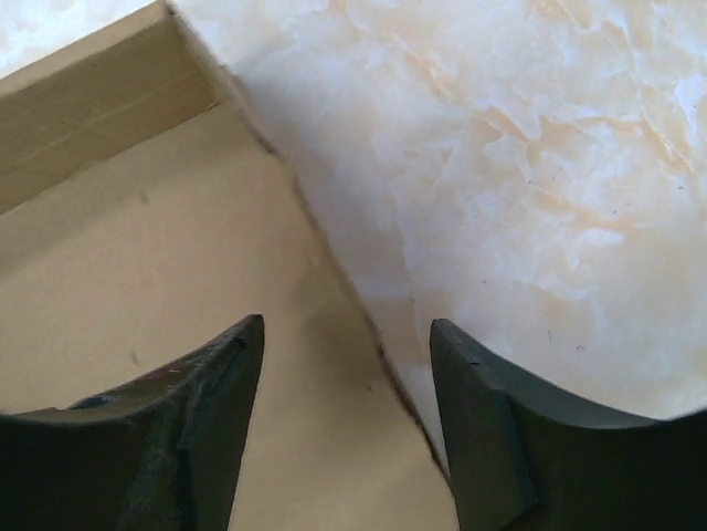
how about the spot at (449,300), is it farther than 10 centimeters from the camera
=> Yes.
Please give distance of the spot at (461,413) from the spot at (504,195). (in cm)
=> 10.3
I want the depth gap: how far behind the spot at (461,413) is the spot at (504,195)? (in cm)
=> 7.2
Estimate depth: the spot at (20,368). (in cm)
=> 18.2
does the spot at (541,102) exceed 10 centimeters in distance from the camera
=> Yes.
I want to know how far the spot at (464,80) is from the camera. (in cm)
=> 16.9
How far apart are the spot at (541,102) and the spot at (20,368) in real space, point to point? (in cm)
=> 24.3
